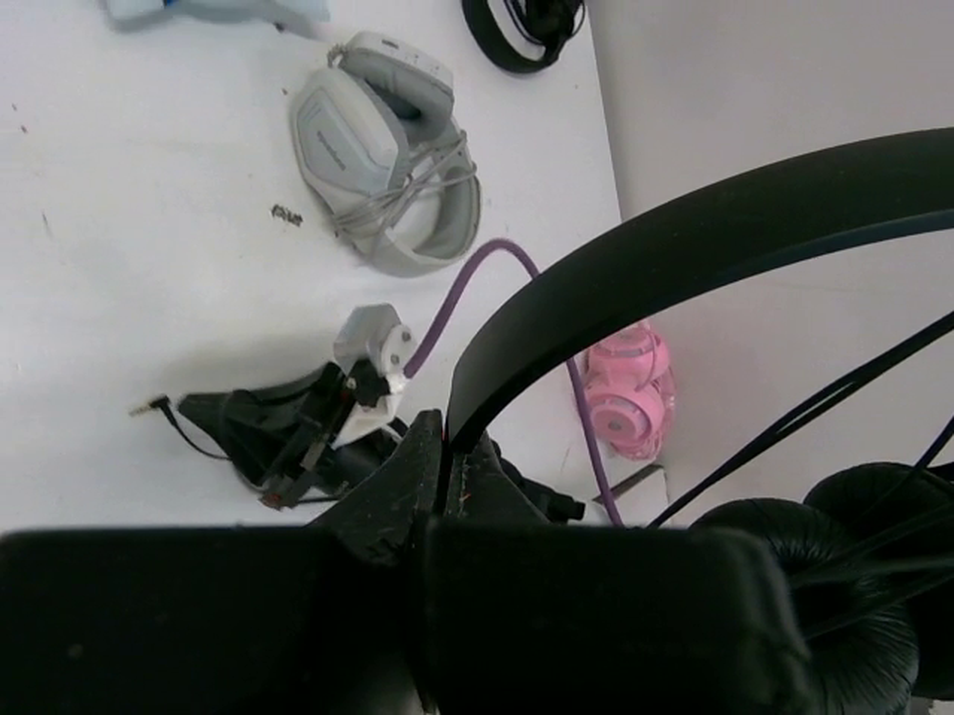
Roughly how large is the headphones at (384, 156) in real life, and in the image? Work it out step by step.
Physical size ≈ 20.3 cm
Edge pixels: (353, 37), (415, 275)
Size in pixels = √((415 − 353)² + (275 − 37)²) = 246 px
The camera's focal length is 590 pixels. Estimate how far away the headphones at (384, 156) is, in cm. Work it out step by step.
Distance from the camera = focal length × physical size ÷ size in pixels = 590 × 20.3 ÷ 246 = 48.7 cm
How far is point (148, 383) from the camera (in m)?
0.418
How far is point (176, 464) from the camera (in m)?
0.428
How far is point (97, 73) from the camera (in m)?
0.407
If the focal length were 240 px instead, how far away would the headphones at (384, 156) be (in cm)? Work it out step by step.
Distance from the camera = focal length × physical size ÷ size in pixels = 240 × 20.3 ÷ 246 = 19.8 cm
